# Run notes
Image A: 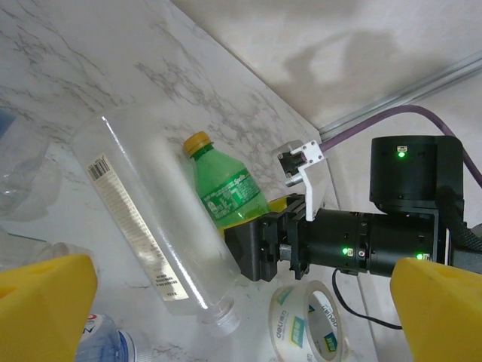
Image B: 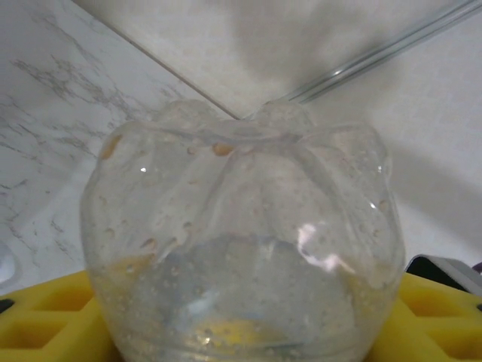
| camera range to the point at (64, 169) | 0.318 meters |
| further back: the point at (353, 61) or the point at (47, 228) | The point at (353, 61) |
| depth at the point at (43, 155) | 0.304 meters |
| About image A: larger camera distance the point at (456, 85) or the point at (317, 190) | The point at (456, 85) |
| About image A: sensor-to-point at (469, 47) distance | 0.606 meters |
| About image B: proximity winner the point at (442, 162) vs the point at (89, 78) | The point at (89, 78) |
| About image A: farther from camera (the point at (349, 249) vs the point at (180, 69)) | The point at (180, 69) |
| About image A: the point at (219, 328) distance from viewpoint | 0.249 meters |
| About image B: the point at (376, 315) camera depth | 0.061 meters |
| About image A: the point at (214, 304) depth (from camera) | 0.230 meters |
